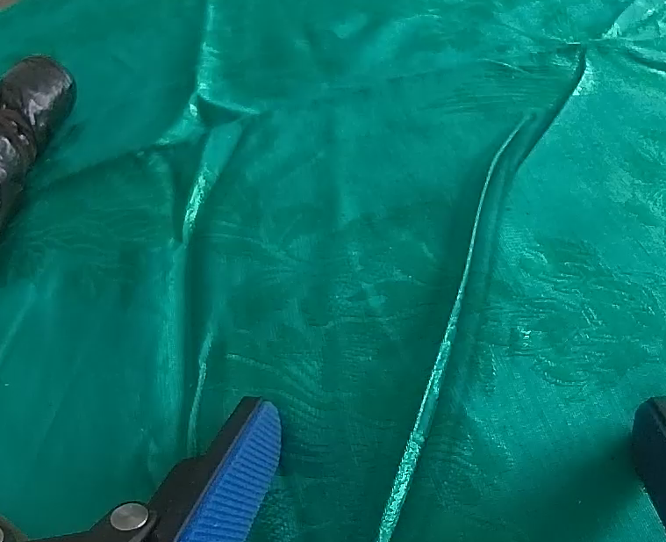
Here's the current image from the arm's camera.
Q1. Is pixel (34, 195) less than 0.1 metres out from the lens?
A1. Nope.

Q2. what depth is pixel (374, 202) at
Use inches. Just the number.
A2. 6.0

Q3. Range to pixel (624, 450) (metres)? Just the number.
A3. 0.096

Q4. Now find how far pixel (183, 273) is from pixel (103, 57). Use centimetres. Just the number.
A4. 17.4

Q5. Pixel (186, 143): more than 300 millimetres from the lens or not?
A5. Nope.

